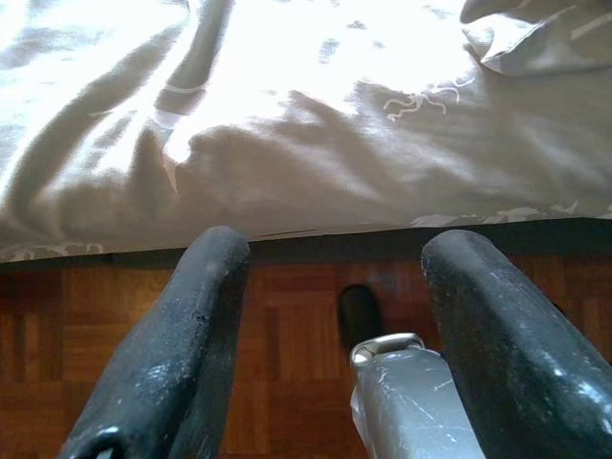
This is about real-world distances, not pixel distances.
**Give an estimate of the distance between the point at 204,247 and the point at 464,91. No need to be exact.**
~208 millimetres

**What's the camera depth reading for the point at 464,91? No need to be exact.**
That's 235 millimetres.

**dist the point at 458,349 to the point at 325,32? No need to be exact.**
It's about 220 millimetres.

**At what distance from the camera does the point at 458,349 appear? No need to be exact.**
The depth is 85 millimetres.

